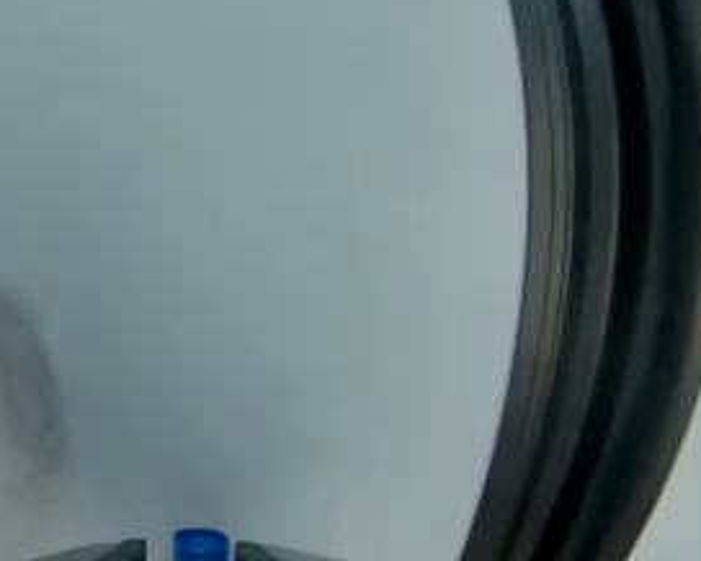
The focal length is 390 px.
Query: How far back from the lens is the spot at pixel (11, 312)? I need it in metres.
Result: The depth is 0.100 metres.
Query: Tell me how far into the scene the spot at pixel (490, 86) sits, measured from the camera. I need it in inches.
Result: Roughly 3.6 inches from the viewpoint.
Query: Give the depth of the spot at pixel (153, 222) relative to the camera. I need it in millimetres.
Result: Looks like 97 millimetres.
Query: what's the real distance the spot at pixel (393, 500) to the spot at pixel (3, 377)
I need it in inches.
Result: Just about 5.8 inches.
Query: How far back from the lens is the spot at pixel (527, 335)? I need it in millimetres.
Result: About 103 millimetres from the camera.
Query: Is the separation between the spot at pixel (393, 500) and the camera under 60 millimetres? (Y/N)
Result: N
